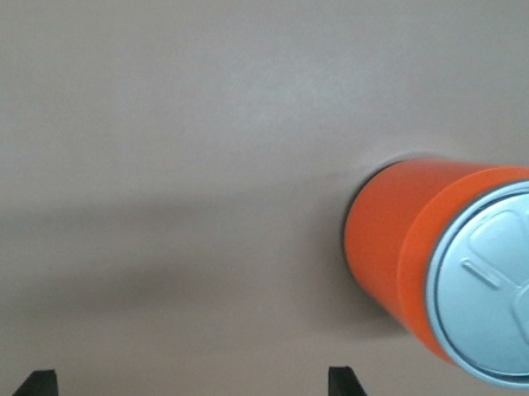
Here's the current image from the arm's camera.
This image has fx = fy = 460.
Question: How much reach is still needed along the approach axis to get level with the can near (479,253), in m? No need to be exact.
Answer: about 0.18 m

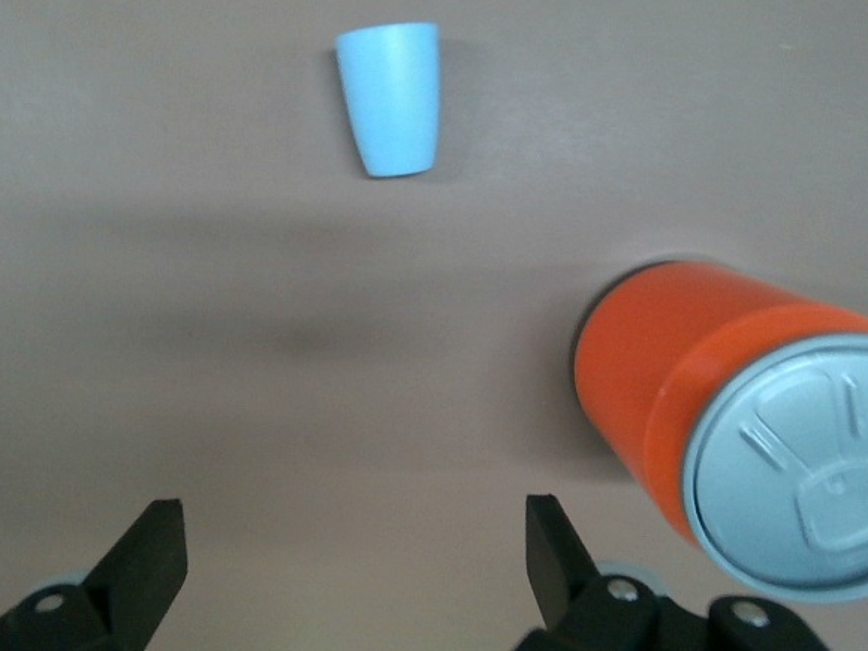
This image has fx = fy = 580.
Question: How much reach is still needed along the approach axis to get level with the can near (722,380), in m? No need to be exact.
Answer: about 0.16 m

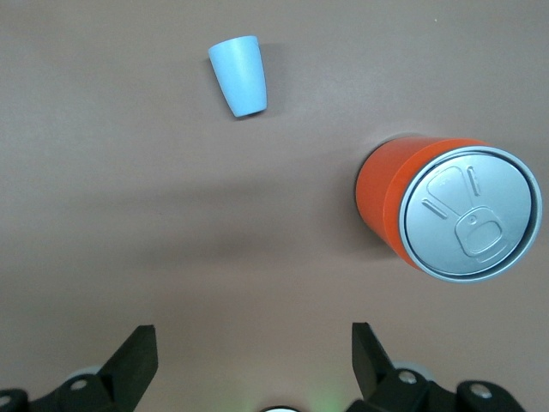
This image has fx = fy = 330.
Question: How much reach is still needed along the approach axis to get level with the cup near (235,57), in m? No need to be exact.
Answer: about 0.35 m

